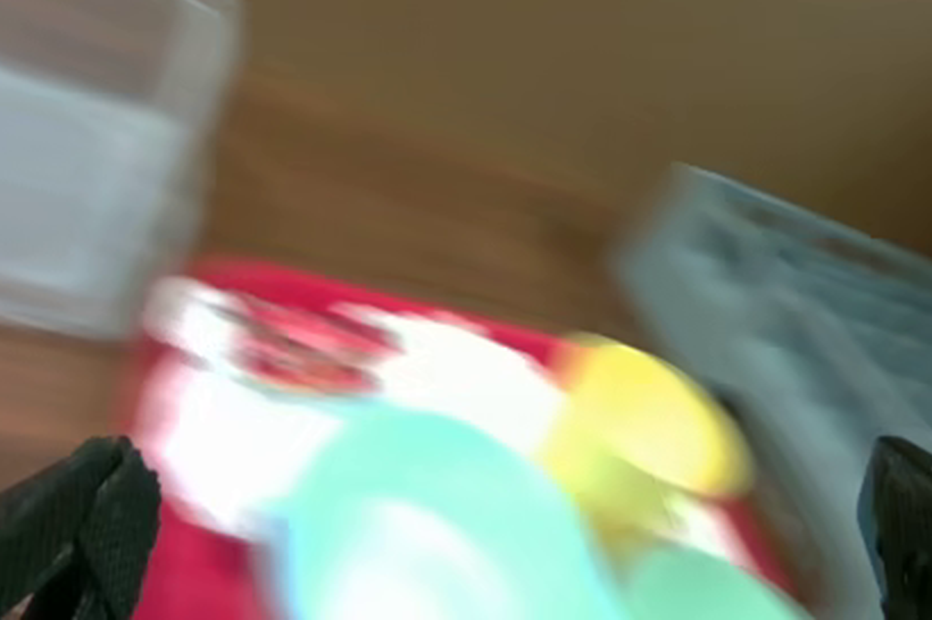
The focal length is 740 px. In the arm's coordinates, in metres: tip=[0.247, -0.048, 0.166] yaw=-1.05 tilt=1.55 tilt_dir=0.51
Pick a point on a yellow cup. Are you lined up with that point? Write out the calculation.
Yellow cup: at (646, 425)
Where the gripper would land, going straight down: below the image
Error right in the image ≈ 0.139 m
Error up in the image ≈ 0.190 m
Image right, in the arm's axes = (cos(yaw), sin(yaw)) = (cos(-1.05), sin(-1.05)) = (0.498, -0.867)
Image up, in the arm's axes = (-sin(yaw), cos(yaw)) = (0.867, 0.498)
Move = error right · image right + error up · image up = 0.139 · (0.498, -0.867) + 0.190 · (0.867, 0.498) = (0.234, -0.026) m
Target = tip + move = (0.247, -0.048) + (0.234, -0.026) = (0.481, -0.074) m
Length of the move = √(0.234² + (-0.026)²) = 0.235 m
Lined up (within 0.02 m)? 0.235 ≥ 0.02, so no
